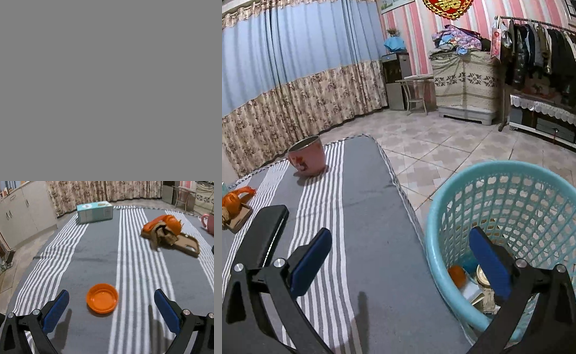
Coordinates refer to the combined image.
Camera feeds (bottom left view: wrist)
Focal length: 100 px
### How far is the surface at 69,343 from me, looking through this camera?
9.7 centimeters

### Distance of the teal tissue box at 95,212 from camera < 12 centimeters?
no

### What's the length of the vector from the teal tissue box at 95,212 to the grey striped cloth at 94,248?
14.2 centimeters

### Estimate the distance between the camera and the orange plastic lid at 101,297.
13.3 centimeters

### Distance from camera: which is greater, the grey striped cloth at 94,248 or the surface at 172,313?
the grey striped cloth at 94,248

